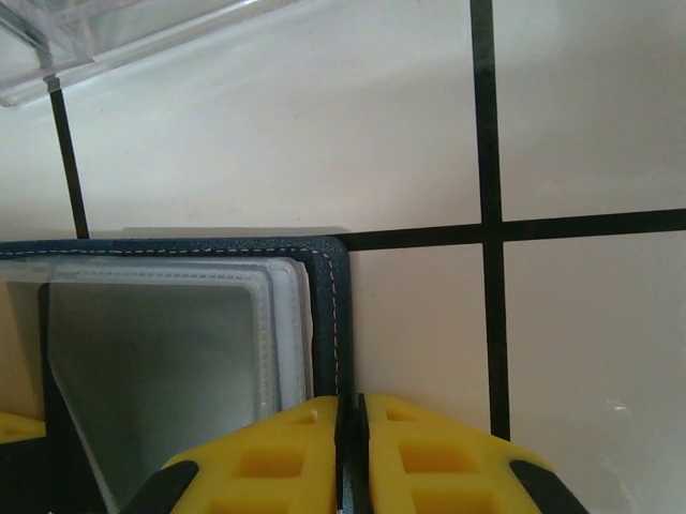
Query: Please tell me the depth of the spot at (673, 346) as seen from the camera. (Unit: mm) Format: JSON
Result: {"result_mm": 79}
Query: The spot at (401, 291) — depth (mm)? Format: JSON
Result: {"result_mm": 90}
Query: How far into the scene is the spot at (372, 486), counting from the camera (mm)? Format: JSON
Result: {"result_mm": 58}
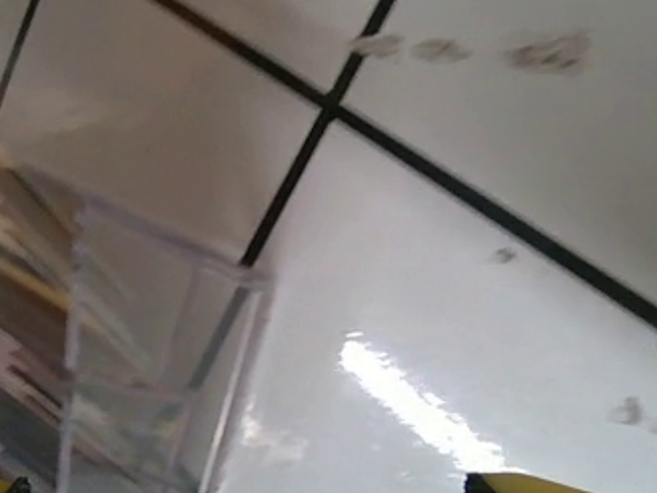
Query: Please tell me the depth of the spot at (228, 462) as seen from the camera. (Unit: mm) Format: JSON
Result: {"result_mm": 193}
Query: The spot at (110, 416) — depth (mm)? Format: JSON
Result: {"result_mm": 151}
Query: How far into the scene is the spot at (170, 408), counting from the camera (mm)? Format: JSON
Result: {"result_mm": 171}
